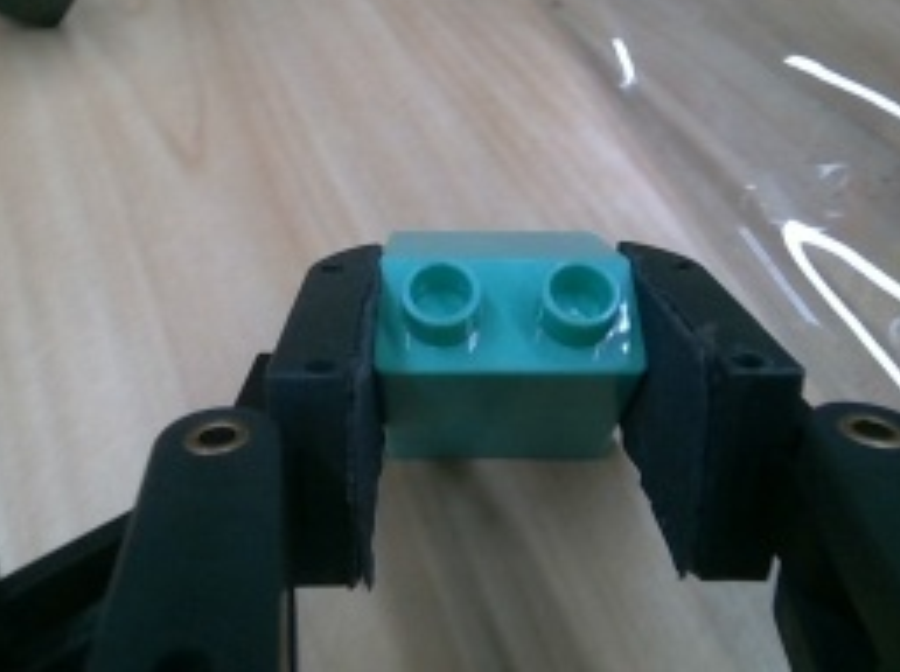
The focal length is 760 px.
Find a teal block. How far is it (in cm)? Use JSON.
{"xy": [506, 313], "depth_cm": 8.7}
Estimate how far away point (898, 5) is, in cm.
16.7
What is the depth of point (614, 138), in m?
0.145
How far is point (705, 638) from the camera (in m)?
0.097
